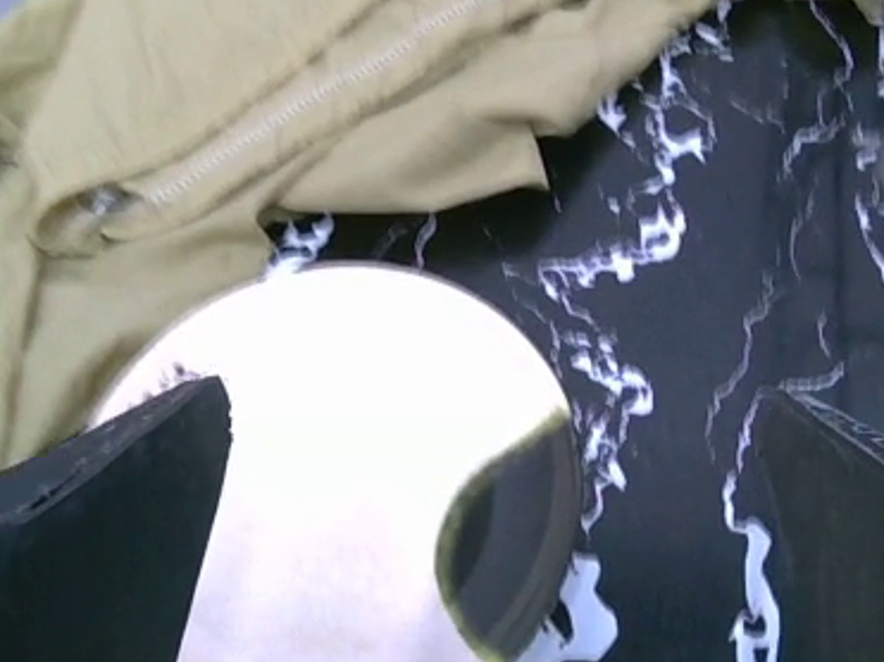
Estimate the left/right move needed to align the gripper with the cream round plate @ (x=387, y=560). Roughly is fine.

My estimate is 3 centimeters left.

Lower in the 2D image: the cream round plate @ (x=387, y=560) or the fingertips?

In the 2D image, the cream round plate @ (x=387, y=560) appears lower than the fingertips.

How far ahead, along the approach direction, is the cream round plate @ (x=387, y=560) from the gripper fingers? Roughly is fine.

About 4 centimeters, forward only.

